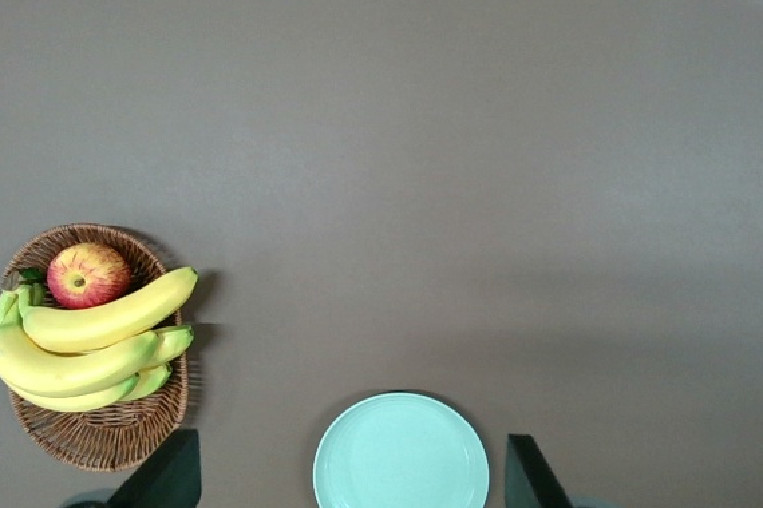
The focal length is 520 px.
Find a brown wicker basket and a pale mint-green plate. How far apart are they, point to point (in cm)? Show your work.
Brown wicker basket: pixel (103, 439), depth ≈ 60.1 cm
Pale mint-green plate: pixel (402, 476), depth ≈ 60.6 cm
Difference in the image plane ≈ 35.1 cm
Depth difference = 60.6 - 60.1 = 0.5 cm
Distance = sqrt(difference in the image plane^2 + depth difference^2) = sqrt(35.1^2 + 0.5^2) = 35.1 cm
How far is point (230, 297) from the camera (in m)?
0.595
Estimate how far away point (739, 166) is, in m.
0.568
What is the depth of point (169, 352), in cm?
54.1
